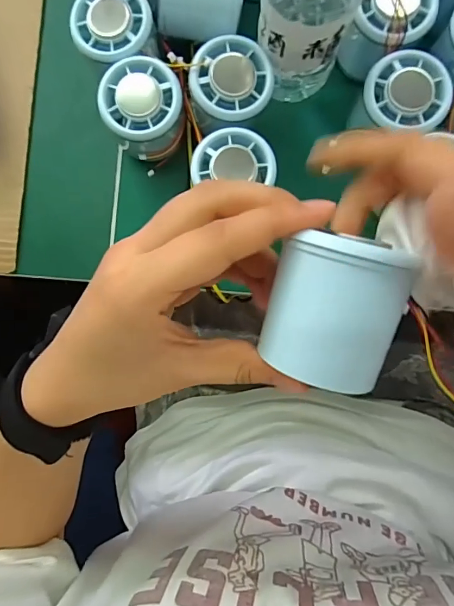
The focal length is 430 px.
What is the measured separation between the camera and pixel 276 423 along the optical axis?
0.45 m

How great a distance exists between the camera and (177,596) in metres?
0.24

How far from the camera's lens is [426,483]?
1.284ft

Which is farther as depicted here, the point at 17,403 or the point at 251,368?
the point at 17,403

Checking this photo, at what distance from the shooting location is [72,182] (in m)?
0.38

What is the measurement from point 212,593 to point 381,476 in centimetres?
20.5

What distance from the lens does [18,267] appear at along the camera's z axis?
1.131 ft

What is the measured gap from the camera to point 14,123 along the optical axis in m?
0.34

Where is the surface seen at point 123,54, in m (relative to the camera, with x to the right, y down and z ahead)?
(-0.073, -0.175, 0.293)

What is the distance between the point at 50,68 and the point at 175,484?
394 millimetres

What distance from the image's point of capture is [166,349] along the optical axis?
7.09 inches

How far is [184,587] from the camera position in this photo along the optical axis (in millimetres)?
245

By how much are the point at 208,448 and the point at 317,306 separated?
12.40 inches

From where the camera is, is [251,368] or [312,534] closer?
[251,368]

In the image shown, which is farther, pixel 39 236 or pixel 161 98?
pixel 39 236

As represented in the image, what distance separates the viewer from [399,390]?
1.641ft

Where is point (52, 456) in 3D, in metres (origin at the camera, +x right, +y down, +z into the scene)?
(-0.089, 0.078, 0.215)

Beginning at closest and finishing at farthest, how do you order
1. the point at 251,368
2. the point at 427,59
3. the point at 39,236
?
1. the point at 251,368
2. the point at 427,59
3. the point at 39,236

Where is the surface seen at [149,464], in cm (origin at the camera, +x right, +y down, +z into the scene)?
(-8.1, 16.9, 44.4)

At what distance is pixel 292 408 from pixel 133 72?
346 mm

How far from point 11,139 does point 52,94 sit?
0.05 meters

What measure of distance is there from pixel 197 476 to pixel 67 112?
355 mm

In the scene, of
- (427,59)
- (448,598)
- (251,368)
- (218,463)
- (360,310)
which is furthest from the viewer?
(218,463)
